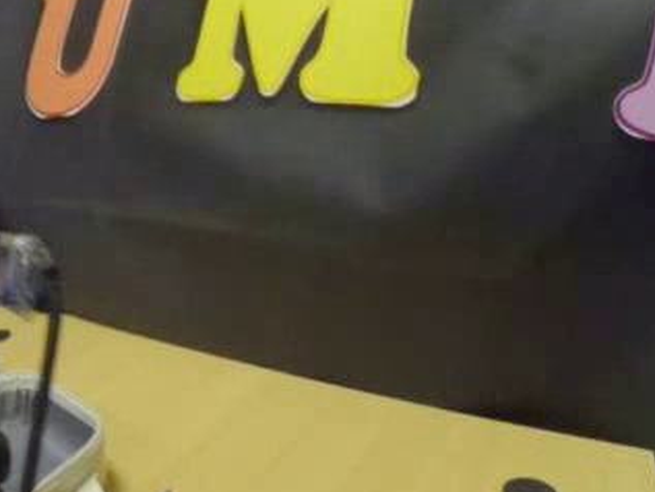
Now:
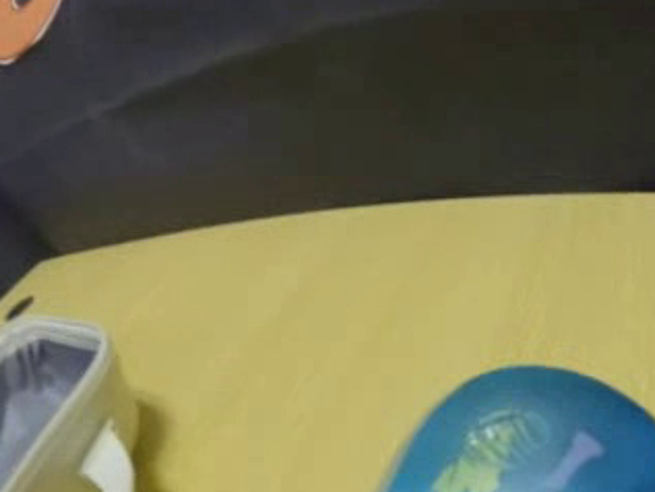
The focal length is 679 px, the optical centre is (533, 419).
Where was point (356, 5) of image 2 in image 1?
[290, 236]
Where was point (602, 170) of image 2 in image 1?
[437, 405]
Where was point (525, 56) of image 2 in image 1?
[400, 308]
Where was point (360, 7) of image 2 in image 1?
[293, 239]
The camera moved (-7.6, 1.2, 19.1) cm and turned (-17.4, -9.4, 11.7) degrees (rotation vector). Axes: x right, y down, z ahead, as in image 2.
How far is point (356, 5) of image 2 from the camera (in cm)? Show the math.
Same point in image 1: (290, 236)
Lens distortion: too large to triangulate
Depth ≈ 48.5 cm
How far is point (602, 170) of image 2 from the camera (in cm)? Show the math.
Same point in image 1: (437, 405)
Lens distortion: too large to triangulate
Depth ≈ 59.8 cm
